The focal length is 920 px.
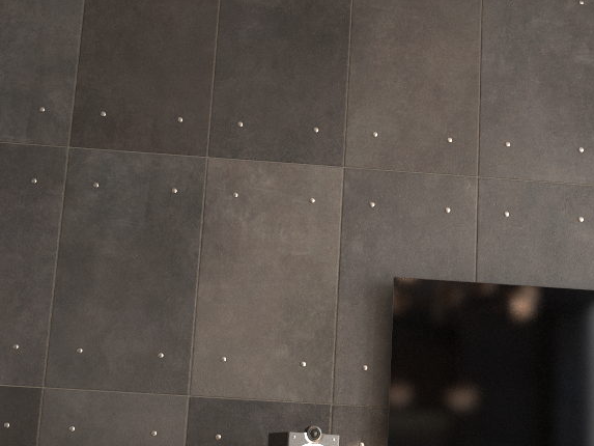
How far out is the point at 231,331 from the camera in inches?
148

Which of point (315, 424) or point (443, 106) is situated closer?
point (315, 424)

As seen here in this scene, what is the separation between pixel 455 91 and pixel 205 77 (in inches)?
43.1

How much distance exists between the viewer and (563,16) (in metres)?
4.21

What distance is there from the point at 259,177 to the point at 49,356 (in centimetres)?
114

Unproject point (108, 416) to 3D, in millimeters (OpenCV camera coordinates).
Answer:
(-760, 777, 3646)

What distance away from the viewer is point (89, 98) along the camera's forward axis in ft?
13.1

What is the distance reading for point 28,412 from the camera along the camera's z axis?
3.64 metres

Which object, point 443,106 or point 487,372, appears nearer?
point 487,372

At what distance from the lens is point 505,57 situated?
4.14 meters

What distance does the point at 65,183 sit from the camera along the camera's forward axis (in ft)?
12.8

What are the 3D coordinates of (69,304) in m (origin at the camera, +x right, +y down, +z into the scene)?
(-0.93, 0.33, 3.76)

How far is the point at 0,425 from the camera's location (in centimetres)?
362

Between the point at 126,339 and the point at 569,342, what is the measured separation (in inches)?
71.7

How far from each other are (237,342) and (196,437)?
418 millimetres

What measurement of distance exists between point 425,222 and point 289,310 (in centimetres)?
70

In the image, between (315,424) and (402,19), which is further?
(402,19)

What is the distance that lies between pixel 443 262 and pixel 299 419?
0.90 meters

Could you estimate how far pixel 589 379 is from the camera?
370 centimetres

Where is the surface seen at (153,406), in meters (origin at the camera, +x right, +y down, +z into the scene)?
(-0.58, 0.74, 3.67)

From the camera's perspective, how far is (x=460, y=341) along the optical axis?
12.2 ft
